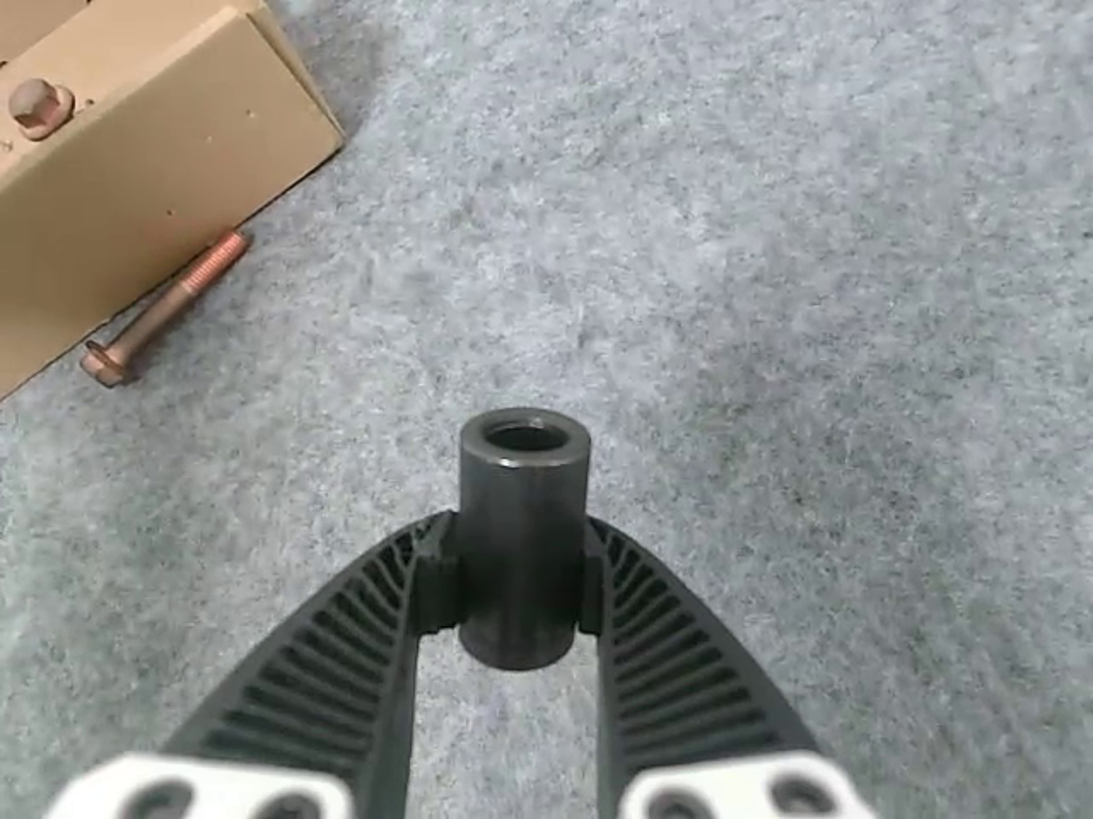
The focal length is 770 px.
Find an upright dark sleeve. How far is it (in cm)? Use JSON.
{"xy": [521, 531], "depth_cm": 11.5}
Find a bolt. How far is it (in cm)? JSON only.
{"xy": [163, 307], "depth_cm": 28.7}
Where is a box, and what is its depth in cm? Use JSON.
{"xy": [120, 87], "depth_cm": 24.4}
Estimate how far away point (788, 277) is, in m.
0.24
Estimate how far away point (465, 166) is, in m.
0.29
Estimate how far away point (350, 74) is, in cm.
31.8
